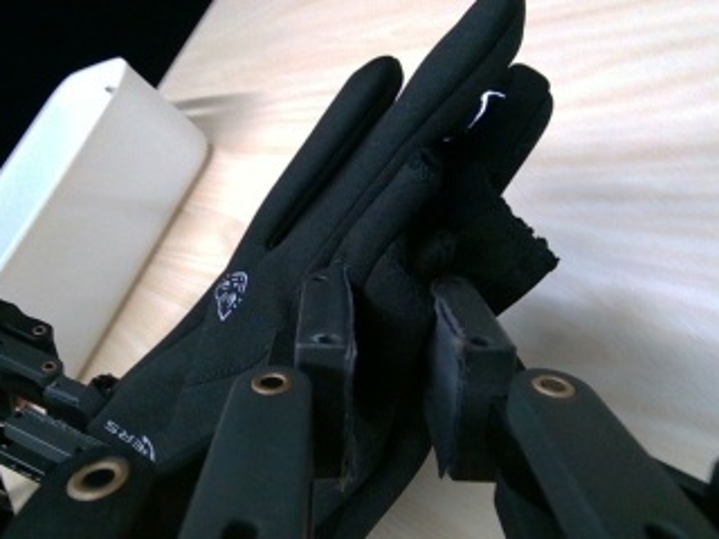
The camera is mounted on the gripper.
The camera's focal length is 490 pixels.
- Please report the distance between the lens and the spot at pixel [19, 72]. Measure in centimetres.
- 94 centimetres
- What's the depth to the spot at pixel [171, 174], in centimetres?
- 39 centimetres
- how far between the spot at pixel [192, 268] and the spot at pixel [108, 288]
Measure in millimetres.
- 77 millimetres
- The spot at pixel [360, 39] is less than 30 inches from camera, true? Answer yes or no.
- Yes
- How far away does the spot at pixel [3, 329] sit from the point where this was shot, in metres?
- 0.20 metres
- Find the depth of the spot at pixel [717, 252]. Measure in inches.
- 6 inches
